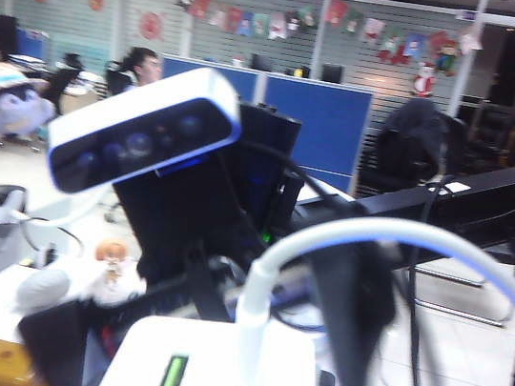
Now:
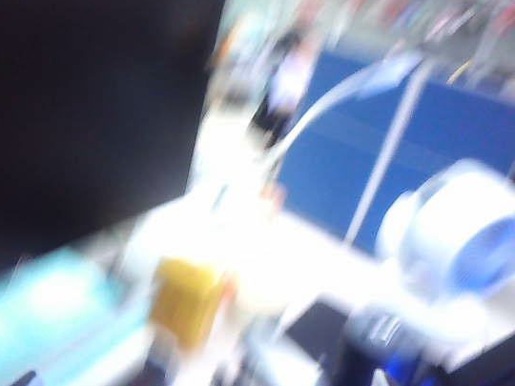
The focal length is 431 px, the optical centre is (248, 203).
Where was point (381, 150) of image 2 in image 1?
hidden
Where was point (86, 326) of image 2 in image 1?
out of view
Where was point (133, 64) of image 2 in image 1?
out of view
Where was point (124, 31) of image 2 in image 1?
out of view
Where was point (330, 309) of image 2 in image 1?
hidden
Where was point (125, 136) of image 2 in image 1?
out of view
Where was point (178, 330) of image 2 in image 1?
out of view
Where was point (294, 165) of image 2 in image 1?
hidden
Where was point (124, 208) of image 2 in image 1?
out of view
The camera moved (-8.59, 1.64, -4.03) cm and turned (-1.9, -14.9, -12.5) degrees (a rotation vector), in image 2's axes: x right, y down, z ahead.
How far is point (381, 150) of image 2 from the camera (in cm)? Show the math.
Match in image 1: hidden, so can't triangulate
Depth: about 146.7 cm
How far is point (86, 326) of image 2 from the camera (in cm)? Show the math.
Match in image 1: out of view, so can't triangulate
Depth: about 47.6 cm
